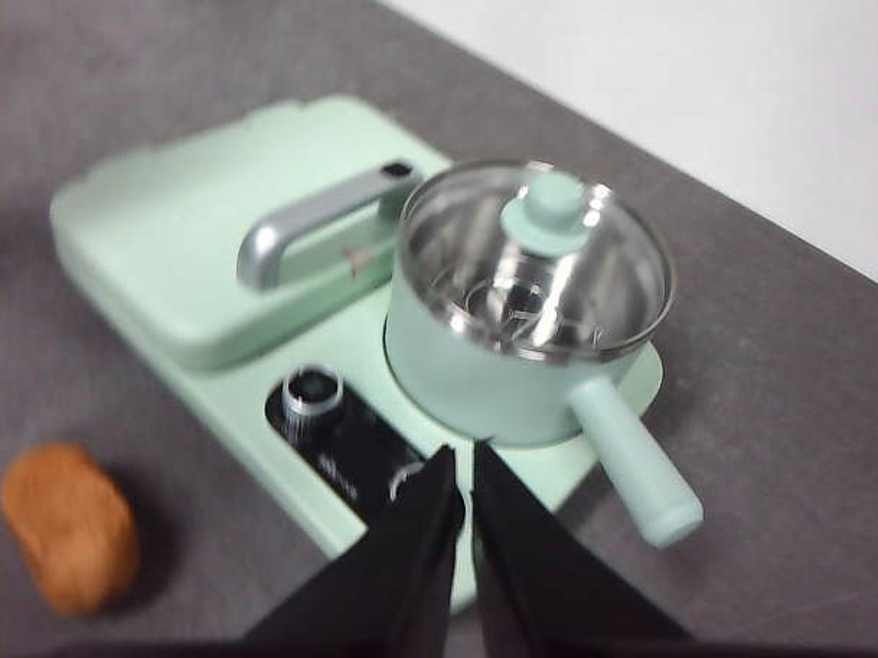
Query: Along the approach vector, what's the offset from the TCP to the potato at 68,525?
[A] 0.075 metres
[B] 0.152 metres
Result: [B]
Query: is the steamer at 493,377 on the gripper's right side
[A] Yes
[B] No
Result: [A]
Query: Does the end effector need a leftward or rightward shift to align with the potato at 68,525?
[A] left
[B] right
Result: [A]
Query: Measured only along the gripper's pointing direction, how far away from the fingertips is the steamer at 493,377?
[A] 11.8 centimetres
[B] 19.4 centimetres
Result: [B]
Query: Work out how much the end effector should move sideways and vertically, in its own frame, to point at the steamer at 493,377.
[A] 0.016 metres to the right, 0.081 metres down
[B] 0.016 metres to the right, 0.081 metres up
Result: [A]
